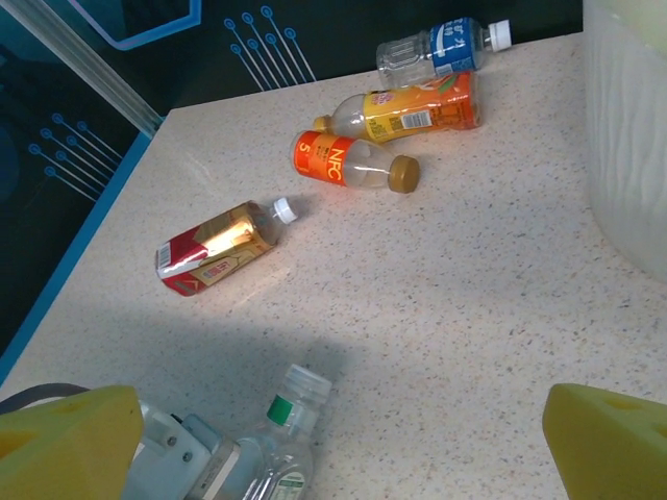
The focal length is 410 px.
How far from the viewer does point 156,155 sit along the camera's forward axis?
78.2 centimetres

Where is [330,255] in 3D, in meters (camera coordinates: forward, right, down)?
(0.472, -0.005, 0.002)

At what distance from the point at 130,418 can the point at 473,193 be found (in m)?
0.40

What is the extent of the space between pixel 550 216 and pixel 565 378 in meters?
0.15

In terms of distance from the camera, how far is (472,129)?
1.553ft

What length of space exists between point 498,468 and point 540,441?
37mm

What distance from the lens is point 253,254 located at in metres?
0.49

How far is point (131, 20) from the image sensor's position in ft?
2.20

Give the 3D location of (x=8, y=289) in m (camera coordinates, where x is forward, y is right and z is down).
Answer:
(0.687, -0.556, 0.059)

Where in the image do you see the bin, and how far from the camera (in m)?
[636,125], 0.218 m

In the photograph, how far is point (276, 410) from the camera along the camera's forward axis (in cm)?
35.3

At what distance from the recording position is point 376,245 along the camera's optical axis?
1.480 ft

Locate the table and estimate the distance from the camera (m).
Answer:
[469,314], 0.369 m

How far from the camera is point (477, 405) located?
328 millimetres

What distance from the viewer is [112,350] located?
0.56m

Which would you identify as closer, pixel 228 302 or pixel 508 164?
pixel 508 164

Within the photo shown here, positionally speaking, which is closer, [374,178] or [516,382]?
[516,382]

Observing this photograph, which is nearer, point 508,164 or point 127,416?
point 127,416

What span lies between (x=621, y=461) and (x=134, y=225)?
735 mm
